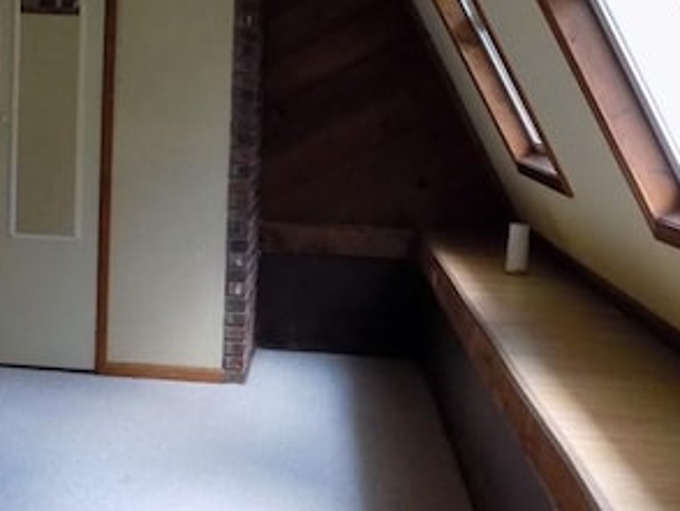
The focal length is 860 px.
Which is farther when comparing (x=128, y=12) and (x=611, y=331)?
(x=128, y=12)

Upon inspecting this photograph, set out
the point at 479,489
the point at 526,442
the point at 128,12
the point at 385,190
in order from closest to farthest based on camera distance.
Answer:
the point at 526,442 → the point at 479,489 → the point at 128,12 → the point at 385,190

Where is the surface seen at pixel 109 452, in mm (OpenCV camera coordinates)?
(-862, 729, 3192)

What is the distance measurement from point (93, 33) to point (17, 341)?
1494mm

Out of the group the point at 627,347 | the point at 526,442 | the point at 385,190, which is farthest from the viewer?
the point at 385,190

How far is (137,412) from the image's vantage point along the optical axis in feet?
11.8

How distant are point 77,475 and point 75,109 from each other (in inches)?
65.8

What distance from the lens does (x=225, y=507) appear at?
2.88 metres

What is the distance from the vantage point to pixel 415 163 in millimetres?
4498

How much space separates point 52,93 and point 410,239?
193 centimetres

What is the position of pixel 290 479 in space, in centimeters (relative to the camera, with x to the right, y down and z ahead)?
(-19, 78, 312)

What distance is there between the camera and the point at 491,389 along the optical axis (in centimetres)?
243

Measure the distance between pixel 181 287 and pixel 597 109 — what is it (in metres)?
2.34

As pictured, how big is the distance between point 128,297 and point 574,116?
232 centimetres

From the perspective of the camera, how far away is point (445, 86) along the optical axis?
443cm

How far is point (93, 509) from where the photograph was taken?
2.76 metres

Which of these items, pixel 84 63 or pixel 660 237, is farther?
pixel 84 63

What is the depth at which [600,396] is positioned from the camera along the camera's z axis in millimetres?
2029

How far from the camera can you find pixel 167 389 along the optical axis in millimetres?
3890

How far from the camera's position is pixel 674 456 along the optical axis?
5.70 feet

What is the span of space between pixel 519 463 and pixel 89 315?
220cm

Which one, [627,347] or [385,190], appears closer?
[627,347]

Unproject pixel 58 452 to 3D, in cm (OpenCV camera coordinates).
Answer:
(-104, 73, 314)
